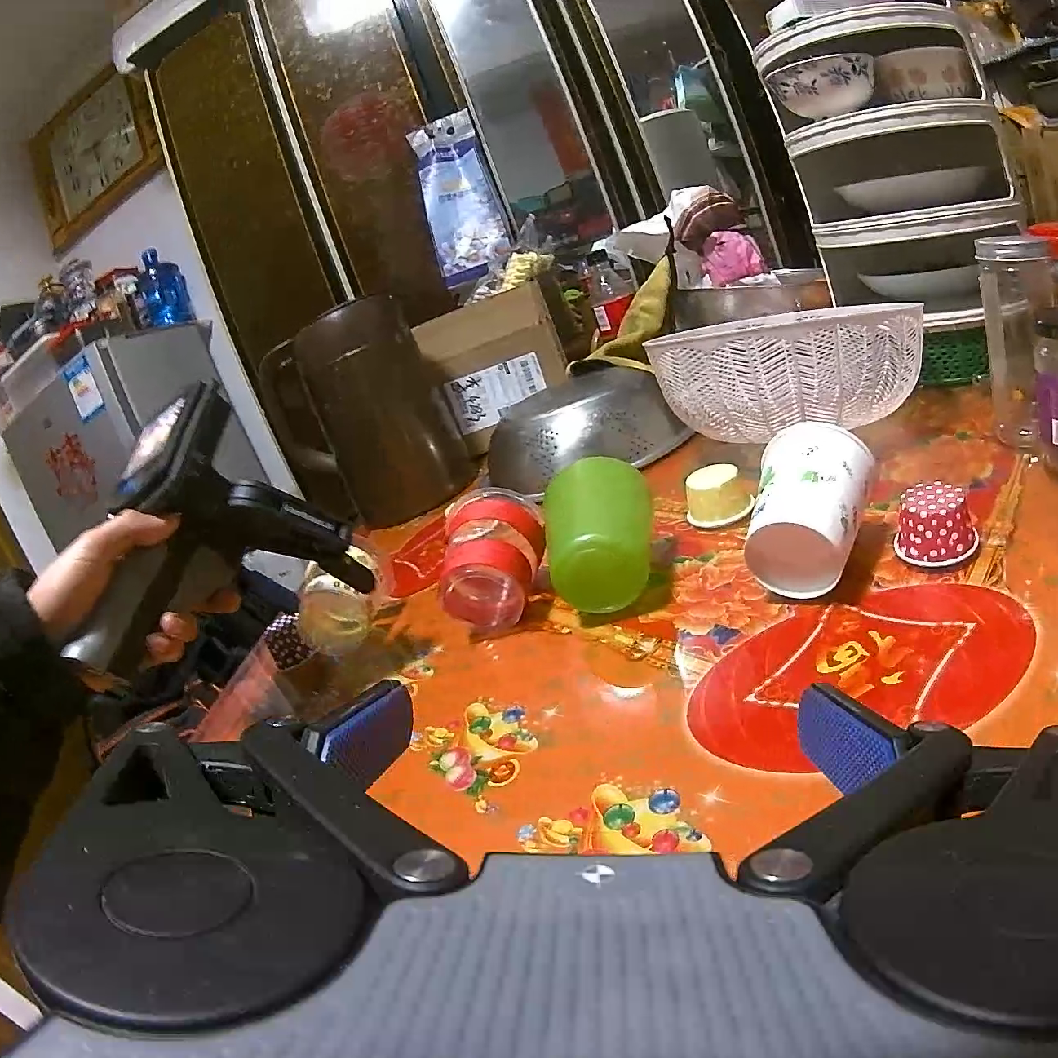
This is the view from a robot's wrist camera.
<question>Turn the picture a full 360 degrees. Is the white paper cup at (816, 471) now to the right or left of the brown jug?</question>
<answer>Right.</answer>
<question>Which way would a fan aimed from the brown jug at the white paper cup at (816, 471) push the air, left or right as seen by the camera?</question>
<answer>Right.</answer>
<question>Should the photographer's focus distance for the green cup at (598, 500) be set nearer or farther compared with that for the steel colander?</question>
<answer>Nearer.</answer>
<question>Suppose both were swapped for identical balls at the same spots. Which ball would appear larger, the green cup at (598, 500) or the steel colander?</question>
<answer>The green cup.</answer>
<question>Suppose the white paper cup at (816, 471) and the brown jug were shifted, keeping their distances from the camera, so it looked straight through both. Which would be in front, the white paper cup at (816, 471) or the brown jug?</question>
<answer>The white paper cup.</answer>
